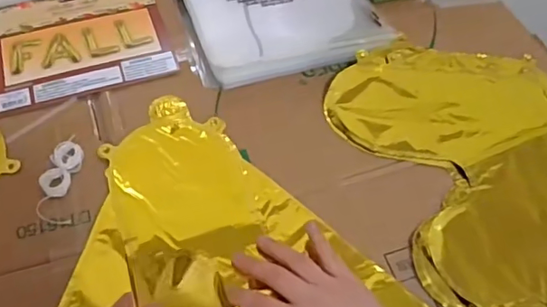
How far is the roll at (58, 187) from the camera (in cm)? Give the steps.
Opposite edges: (69, 139), (54, 225)
Physical size: about 8.0 cm
Size in the image = sqrt((69 - 54)^2 + (225 - 139)^2) = 87 px
Focal length: about 530 px
Depth = focal length * physical size / size in the image = 530 * 8.0 / 87 = 48.7 cm
